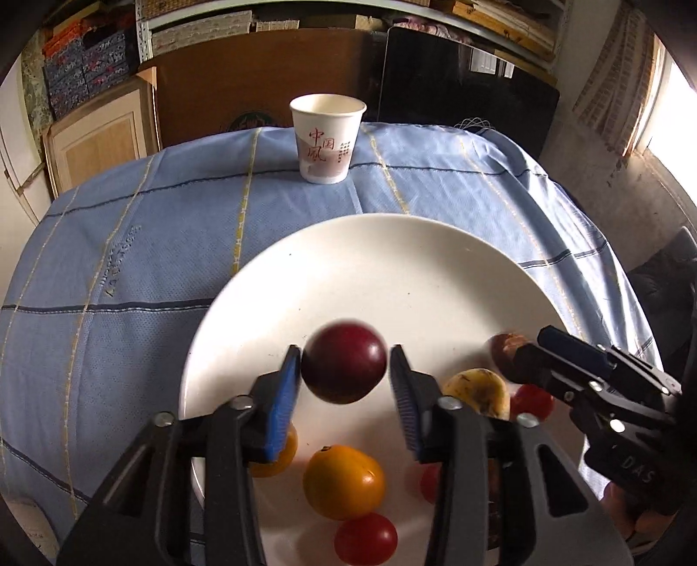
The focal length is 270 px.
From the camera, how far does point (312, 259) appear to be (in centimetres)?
17.5

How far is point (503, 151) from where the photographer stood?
14.93 inches

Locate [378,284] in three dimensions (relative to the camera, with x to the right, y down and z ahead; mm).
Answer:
(24, -2, 190)

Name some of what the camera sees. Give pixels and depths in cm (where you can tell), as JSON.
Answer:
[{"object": "wide white plate", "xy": [392, 270], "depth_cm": 19.5}, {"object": "dark red plum", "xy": [343, 369], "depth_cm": 10.2}, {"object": "shiny red tomato", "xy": [366, 540]}, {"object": "brown fruit", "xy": [502, 345], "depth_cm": 14.5}, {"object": "mottled yellow fruit", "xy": [479, 389], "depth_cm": 11.6}, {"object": "paper cup", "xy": [327, 138], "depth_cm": 22.0}]

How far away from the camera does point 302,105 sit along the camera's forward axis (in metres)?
0.224

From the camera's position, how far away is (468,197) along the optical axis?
0.287 m

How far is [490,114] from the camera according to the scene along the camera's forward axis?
89.2 centimetres

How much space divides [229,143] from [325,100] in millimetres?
151

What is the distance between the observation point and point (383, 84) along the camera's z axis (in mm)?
784

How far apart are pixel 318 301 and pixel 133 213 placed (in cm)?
24.5

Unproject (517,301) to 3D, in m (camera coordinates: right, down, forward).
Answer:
(0.135, 0.011, 0.178)

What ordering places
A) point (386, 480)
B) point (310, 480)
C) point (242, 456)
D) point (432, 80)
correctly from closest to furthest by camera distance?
point (242, 456) < point (310, 480) < point (386, 480) < point (432, 80)

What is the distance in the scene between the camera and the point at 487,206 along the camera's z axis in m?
0.282

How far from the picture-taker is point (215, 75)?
0.668 m

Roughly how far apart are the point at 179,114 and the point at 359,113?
0.974m

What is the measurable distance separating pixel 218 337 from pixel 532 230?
346mm

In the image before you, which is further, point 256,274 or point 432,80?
point 432,80

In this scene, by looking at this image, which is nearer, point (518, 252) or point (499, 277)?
point (499, 277)
